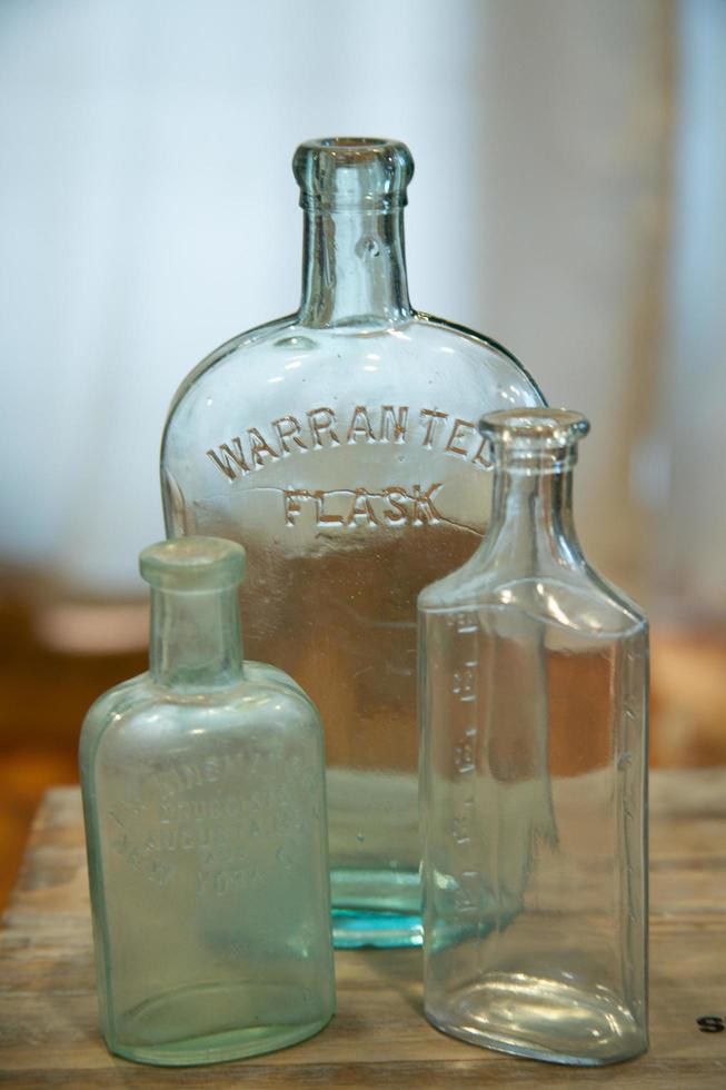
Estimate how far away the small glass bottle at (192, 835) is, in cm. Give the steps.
Edge pixels: (182, 537), (225, 1060)
Actual size ≈ 11.2 cm
Size in pixels = √((225 - 182)² + (1060 - 537)²) = 525 px
Focal length ≈ 2700 px
Distance = focal length × actual size / size in pixels = 2700 × 11.2 / 525 = 57.6 cm
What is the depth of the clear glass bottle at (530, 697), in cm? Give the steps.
Edge pixels: (534, 408), (530, 1059)
Actual size ≈ 14.0 cm
Size in pixels = √((534 - 530)² + (1059 - 408)²) = 651 px
Distance = focal length × actual size / size in pixels = 2700 × 14.0 / 651 = 58.1 cm
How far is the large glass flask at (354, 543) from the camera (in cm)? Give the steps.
Edge pixels: (324, 139), (354, 946)
Actual size ≈ 18.6 cm
Size in pixels = √((354 - 324)² + (946 - 139)²) = 808 px
Distance = focal length × actual size / size in pixels = 2700 × 18.6 / 808 = 62.2 cm
